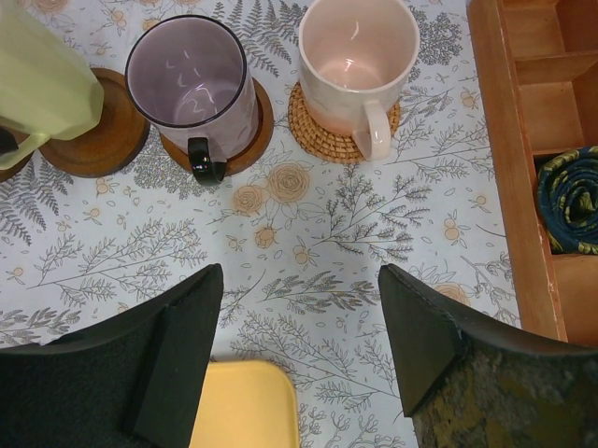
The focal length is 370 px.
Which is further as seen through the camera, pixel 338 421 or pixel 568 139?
pixel 568 139

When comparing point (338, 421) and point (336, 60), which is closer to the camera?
point (338, 421)

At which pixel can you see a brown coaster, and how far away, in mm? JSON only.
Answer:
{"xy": [97, 140], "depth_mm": 345}

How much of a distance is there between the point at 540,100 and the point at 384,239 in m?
0.203

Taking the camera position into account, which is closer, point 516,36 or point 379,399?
point 379,399

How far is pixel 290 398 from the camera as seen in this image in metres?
0.308

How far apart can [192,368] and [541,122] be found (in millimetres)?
376

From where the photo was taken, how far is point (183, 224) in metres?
0.340

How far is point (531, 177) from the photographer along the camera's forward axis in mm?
289

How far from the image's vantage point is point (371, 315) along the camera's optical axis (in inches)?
12.74

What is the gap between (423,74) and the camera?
358 mm

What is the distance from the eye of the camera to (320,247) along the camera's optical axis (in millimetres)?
334

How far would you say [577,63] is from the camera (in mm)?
321

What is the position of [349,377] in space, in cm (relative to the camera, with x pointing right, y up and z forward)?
(4.1, -13.0, 31.6)

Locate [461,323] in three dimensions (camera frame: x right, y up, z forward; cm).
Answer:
(3.7, -2.2, 8.5)

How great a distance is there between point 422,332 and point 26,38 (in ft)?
0.982

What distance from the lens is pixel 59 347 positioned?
6.6 cm

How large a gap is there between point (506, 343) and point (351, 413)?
278 mm
